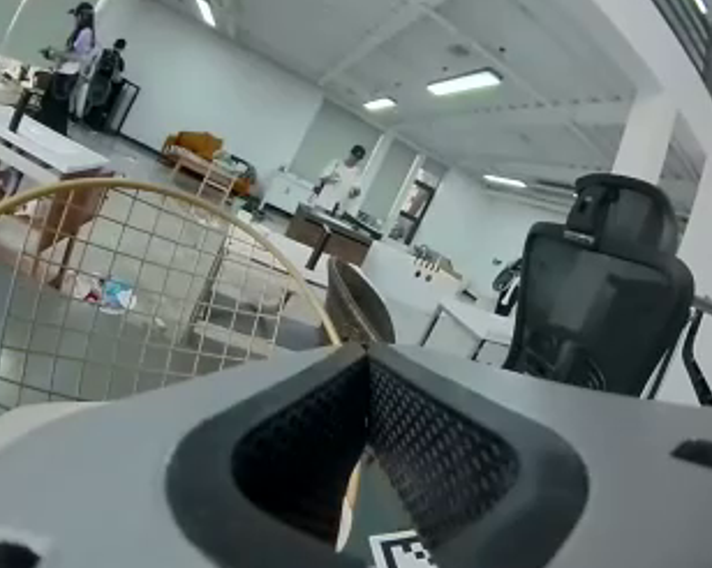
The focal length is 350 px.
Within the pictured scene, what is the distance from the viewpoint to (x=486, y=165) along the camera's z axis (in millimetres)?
4698

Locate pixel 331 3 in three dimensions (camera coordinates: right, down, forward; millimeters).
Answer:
(-281, -2937, 2891)

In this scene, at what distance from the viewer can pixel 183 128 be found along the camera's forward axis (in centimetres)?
483.4

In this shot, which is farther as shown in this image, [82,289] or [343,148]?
[343,148]

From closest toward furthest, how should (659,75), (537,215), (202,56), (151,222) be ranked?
(659,75) < (151,222) < (202,56) < (537,215)

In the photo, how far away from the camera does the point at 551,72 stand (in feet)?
8.198

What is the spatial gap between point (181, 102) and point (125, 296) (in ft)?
15.466

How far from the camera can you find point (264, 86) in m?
4.793

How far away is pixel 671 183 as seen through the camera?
3211 mm

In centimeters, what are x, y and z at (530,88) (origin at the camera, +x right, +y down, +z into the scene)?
(176.4, -184.1, 284.0)

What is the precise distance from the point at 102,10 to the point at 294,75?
3.460 meters

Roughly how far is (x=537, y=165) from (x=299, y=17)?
393.7cm

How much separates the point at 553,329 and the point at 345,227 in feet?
8.740

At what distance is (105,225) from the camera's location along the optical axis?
91.07 inches

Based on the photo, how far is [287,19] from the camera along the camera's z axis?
3.703m

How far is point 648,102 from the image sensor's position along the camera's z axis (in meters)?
1.698

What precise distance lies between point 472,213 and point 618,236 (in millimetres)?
4828

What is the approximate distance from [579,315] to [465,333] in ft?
3.865

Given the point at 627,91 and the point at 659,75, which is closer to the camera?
the point at 659,75

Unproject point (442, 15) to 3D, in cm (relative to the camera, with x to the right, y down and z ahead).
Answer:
(76.9, -227.1, 234.4)

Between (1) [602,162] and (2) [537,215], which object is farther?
(2) [537,215]

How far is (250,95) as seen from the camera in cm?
481.8

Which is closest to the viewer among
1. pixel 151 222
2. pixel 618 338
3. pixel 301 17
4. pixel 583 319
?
pixel 618 338
